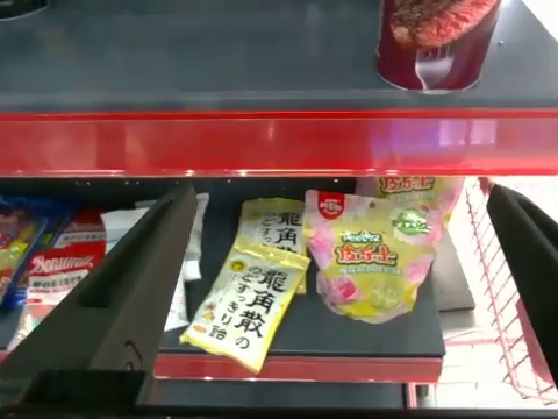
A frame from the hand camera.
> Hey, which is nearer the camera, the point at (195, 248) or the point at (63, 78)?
the point at (63, 78)
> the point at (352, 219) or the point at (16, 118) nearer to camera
the point at (16, 118)
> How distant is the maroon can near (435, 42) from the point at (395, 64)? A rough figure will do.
1 in
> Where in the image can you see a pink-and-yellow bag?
(377, 251)
